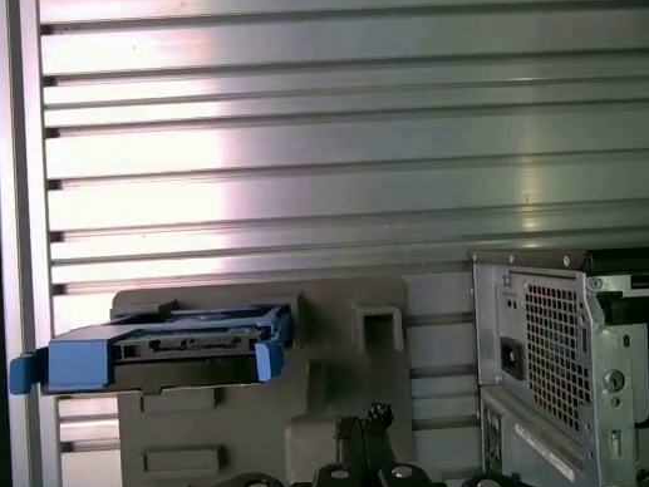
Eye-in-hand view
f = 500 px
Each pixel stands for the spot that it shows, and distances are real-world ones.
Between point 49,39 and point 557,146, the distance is 40.1 cm.
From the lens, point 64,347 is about 21.9 cm away.
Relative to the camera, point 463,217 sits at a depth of 38.1 cm.
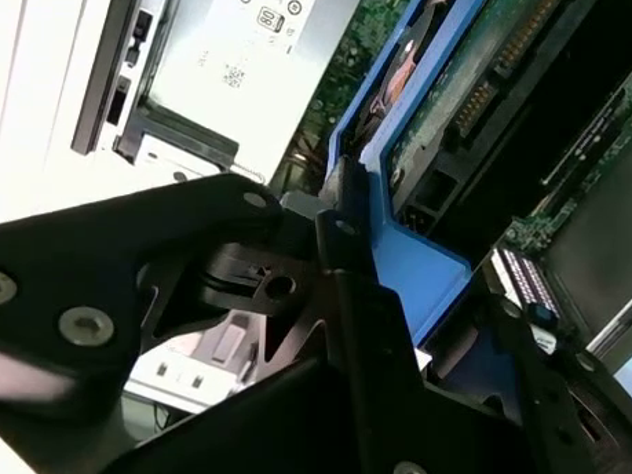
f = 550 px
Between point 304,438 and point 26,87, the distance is 47.3 cm.
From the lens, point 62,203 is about 50.9 cm away.
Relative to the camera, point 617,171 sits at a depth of 42.4 cm.
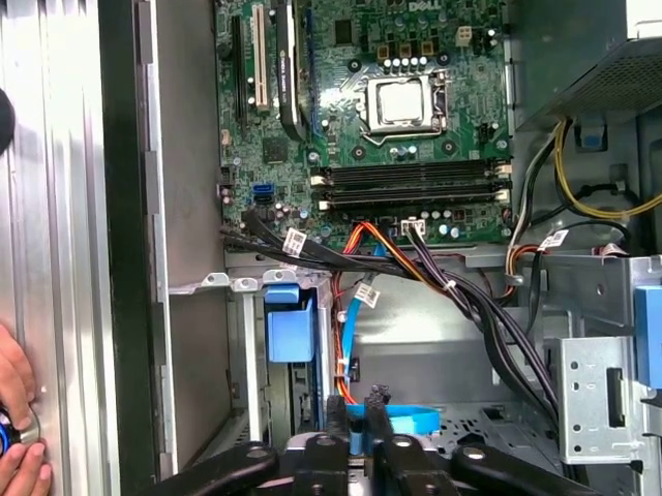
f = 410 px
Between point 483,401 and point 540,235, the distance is 15.2 cm.
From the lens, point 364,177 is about 33.7 cm away.
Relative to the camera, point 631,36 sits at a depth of 19.6 cm.
